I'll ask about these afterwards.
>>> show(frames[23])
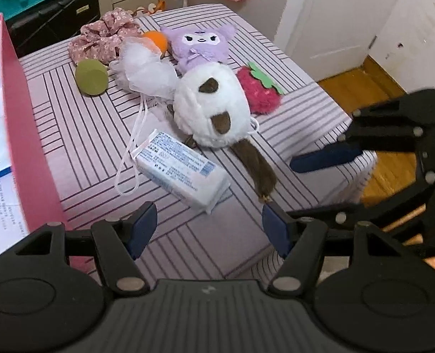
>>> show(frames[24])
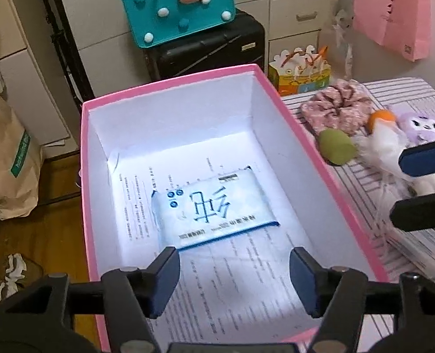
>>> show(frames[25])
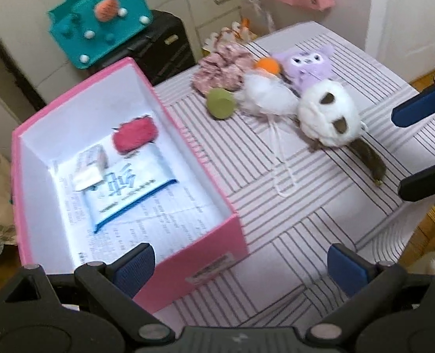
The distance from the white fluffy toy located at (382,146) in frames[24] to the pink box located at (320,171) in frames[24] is 137 mm.
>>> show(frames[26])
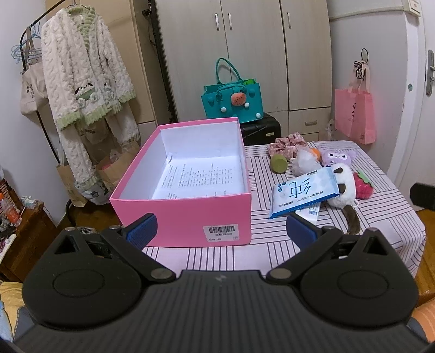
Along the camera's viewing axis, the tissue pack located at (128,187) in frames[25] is 365 mm out.
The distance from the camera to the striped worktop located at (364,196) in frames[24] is 371 mm.
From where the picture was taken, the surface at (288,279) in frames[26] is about 56 mm away.
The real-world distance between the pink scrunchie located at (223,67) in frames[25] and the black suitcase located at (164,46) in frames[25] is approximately 582 mm.
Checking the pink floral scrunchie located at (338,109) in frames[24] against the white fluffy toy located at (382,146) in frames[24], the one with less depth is the white fluffy toy.
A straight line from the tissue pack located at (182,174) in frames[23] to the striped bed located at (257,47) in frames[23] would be 266 mm long.
